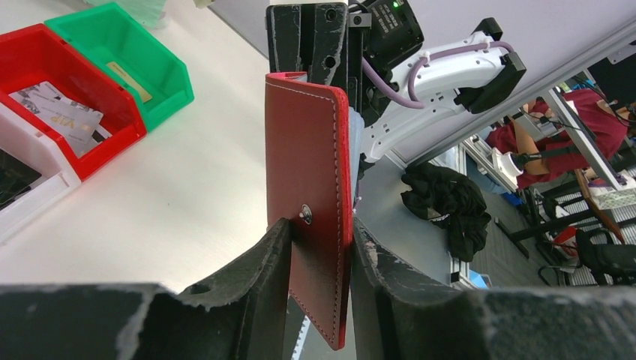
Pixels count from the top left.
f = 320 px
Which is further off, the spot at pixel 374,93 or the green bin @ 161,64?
the green bin @ 161,64
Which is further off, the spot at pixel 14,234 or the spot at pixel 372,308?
the spot at pixel 14,234
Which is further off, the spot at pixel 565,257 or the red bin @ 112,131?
the spot at pixel 565,257
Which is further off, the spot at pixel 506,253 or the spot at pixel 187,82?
the spot at pixel 506,253
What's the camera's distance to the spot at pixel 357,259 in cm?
10.1cm
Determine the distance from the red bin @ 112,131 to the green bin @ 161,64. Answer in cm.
14.4cm
